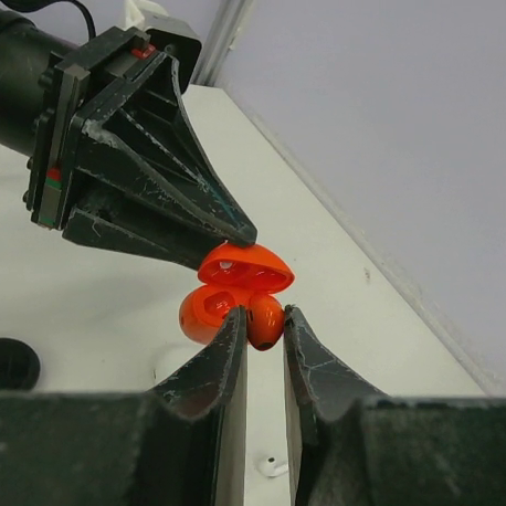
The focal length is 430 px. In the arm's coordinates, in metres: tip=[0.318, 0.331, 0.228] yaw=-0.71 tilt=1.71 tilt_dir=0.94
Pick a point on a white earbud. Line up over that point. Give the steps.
White earbud: pixel (269, 466)
Spot straight below the gripper: (267, 315)
Offset right in the image ≈ 0.118 m
Offset up in the image ≈ 0.051 m (as if seen from straight overhead; perspective puts the point's pixel below the landing spot)
Image right, in the arm's axes = (cos(yaw), sin(yaw)) = (cos(-0.71), sin(-0.71)) = (0.758, -0.652)
Image up, in the arm's axes = (-sin(yaw), cos(yaw)) = (0.652, 0.758)
Move = offset right · image right + offset up · image up = 0.118 · (0.758, -0.652) + 0.051 · (0.652, 0.758) = (0.123, -0.038) m
Goal = tip + move = (0.318, 0.331) + (0.123, -0.038) = (0.441, 0.293) m
Length of the move = √(0.123² + (-0.038)²) = 0.129 m
Lined up already (within 0.02 m)? 0.129 ≥ 0.02, so no
